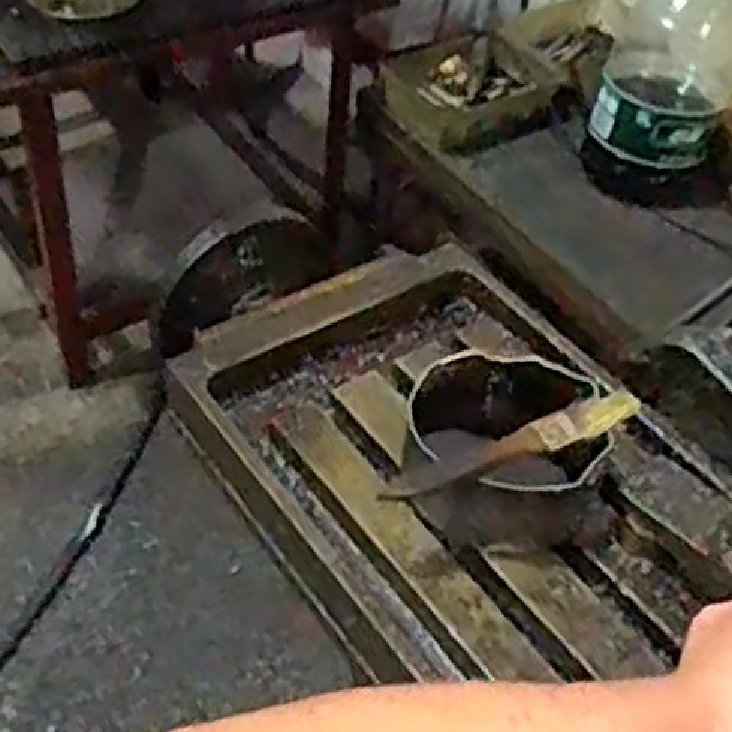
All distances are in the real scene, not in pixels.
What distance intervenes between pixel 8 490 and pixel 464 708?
138.1cm

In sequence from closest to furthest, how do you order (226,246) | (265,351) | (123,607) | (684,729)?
(684,729)
(265,351)
(226,246)
(123,607)

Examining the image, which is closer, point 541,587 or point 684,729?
point 684,729

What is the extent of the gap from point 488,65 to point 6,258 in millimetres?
965

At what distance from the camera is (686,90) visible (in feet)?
4.840

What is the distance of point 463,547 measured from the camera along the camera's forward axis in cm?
57.0

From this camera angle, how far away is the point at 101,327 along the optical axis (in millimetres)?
1820

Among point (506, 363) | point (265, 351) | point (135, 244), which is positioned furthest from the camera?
point (135, 244)

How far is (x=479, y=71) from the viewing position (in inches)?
67.08

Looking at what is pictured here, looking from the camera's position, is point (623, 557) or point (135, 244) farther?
point (135, 244)

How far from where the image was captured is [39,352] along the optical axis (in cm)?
180.4

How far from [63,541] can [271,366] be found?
3.217 feet

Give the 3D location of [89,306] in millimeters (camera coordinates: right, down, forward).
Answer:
(-498, -107, 1826)

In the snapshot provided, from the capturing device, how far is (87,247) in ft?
7.477

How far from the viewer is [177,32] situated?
4.782 feet

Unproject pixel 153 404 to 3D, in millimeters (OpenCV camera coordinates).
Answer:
(-366, 67, 1752)

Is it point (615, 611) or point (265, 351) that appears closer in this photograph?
point (615, 611)

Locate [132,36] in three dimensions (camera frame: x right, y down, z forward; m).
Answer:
(-0.324, -0.455, 1.410)

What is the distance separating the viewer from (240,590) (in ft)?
5.088

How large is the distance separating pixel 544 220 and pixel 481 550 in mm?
1100

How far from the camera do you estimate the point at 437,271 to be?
0.731m

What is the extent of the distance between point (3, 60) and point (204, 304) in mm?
807

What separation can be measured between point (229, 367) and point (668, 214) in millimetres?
1061
